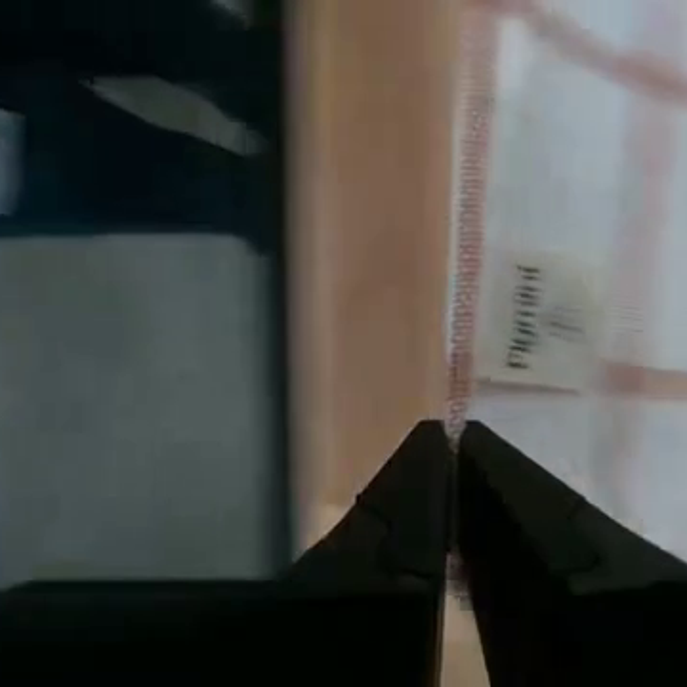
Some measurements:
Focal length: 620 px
| TCP lateral offset to the small white label @ (537,346) | right by 1.2 inches |
